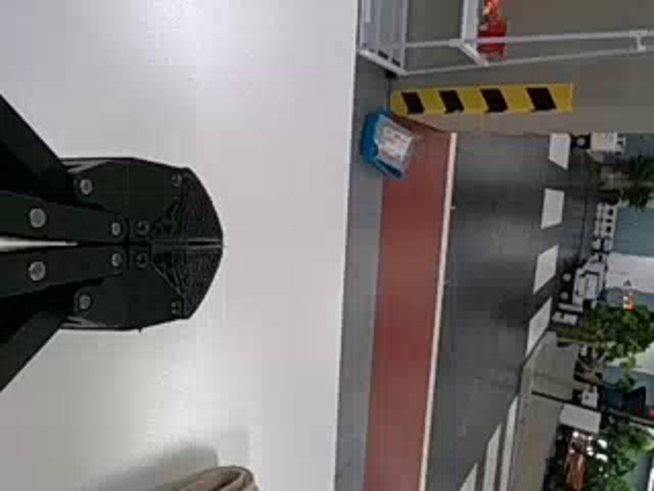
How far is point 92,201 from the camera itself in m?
0.129

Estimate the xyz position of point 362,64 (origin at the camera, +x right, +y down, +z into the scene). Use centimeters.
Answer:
(15.4, -76.6, 185.9)

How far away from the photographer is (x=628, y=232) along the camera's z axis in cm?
1146.9

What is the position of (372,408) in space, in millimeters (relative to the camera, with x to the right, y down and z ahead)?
(263, 916, 2482)

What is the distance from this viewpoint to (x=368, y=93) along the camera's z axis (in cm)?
192.6

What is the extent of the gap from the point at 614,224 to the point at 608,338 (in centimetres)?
557.2

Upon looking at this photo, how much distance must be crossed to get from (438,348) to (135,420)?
309.1 centimetres

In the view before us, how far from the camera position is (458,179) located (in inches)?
121.19

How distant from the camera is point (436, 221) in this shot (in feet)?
9.270

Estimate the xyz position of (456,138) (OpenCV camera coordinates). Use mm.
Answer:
(883, -730, 2935)

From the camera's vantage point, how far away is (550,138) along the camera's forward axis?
5761 millimetres

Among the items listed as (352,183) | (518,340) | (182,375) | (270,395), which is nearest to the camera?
(182,375)

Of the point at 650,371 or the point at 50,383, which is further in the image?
the point at 650,371

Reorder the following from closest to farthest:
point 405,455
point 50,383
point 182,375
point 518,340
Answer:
point 50,383
point 182,375
point 405,455
point 518,340

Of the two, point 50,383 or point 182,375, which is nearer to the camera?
point 50,383

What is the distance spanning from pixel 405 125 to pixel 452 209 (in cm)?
92.6

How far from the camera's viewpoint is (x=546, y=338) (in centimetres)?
723.2

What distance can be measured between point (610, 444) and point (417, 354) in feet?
32.416

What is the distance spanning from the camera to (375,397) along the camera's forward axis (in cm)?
248.4

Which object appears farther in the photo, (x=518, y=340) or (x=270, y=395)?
(x=518, y=340)

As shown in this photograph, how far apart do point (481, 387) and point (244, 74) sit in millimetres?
4513

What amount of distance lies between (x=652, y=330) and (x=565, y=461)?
3.778 m

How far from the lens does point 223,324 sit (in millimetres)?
330
